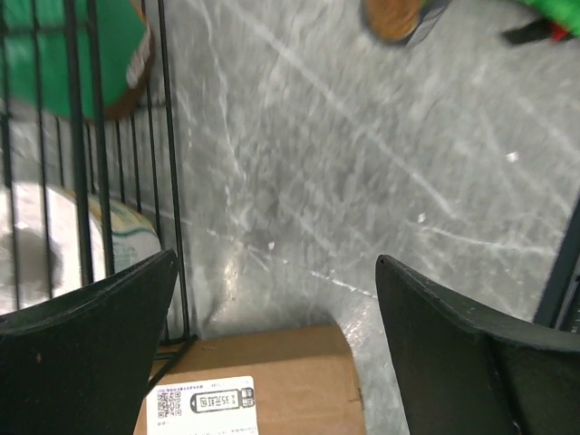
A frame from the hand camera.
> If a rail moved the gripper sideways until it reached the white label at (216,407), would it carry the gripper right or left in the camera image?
left
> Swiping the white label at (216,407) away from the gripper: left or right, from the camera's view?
left
